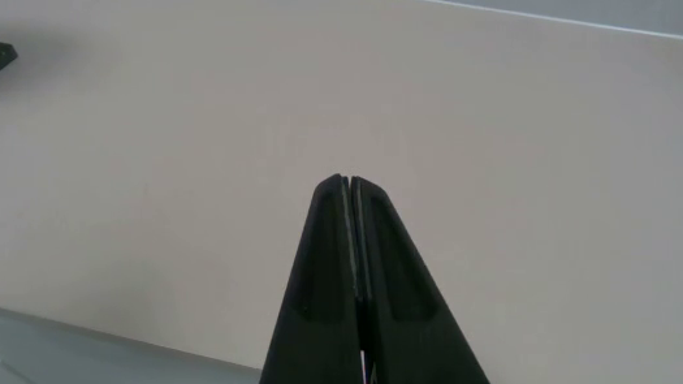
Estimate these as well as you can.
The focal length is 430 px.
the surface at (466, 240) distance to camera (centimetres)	37
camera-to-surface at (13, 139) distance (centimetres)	40
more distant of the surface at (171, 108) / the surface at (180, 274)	surface at (171, 108)
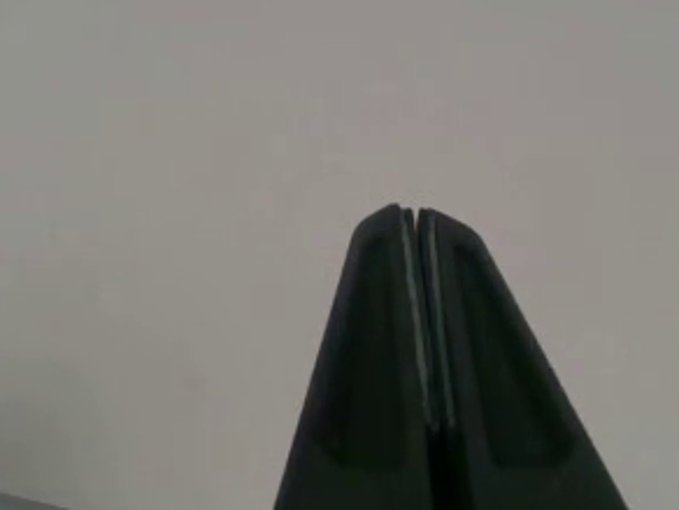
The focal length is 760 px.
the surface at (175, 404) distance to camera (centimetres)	33
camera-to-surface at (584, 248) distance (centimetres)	39
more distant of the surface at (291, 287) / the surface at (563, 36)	surface at (563, 36)
